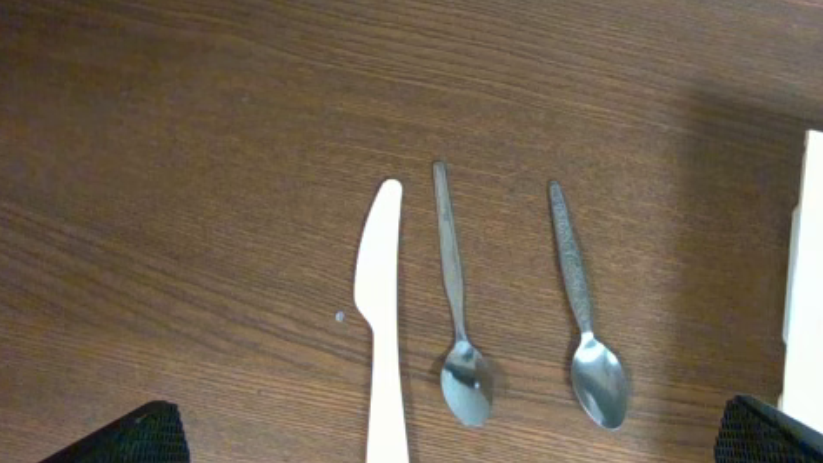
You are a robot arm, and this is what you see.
In this photo, which way must the white knife near [374, 279] travel vertically to reach the steel spoon near [599, 378]: up or down?
Answer:
down
Tell me if the gripper is on the right or left side of the steel spoon near [599, 378] as shown in the photo.
Answer:
left
left or right: which way does the white knife near [374, 279] go to reach the steel spoon near [599, 378]?
Answer:
right
